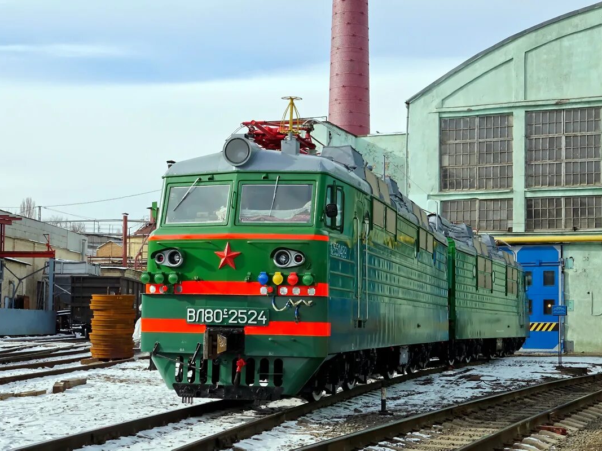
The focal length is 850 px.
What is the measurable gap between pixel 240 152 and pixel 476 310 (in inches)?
545

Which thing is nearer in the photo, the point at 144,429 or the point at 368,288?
the point at 144,429

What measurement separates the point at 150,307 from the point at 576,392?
9335 mm

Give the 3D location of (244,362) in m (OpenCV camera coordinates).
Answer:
(-0.71, 1.72, 10.70)

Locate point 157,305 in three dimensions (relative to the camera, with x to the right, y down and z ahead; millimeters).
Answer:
(-1886, 1051, 11233)

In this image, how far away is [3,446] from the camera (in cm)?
884

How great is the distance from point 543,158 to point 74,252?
1401 inches

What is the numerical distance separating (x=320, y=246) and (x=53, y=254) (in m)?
31.2

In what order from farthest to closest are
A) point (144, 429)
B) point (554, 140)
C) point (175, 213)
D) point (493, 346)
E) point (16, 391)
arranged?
1. point (554, 140)
2. point (493, 346)
3. point (16, 391)
4. point (175, 213)
5. point (144, 429)

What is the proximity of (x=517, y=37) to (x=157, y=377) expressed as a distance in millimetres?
26104

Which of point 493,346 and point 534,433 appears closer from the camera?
point 534,433

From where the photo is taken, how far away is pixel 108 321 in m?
21.1

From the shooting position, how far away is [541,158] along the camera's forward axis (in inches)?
1432

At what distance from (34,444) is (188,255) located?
3751 millimetres

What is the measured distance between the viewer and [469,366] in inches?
930

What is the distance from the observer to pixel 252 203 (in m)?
11.2

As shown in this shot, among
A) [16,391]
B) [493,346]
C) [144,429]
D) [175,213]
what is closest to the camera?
[144,429]

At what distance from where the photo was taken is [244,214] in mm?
11169

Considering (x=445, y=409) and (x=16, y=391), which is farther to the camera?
(x=16, y=391)

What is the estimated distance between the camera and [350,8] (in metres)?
48.2

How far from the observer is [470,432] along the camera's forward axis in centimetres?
1051

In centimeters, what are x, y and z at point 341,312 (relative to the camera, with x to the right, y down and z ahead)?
(55, 118, 1159)

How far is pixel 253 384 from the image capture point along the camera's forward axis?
1098cm
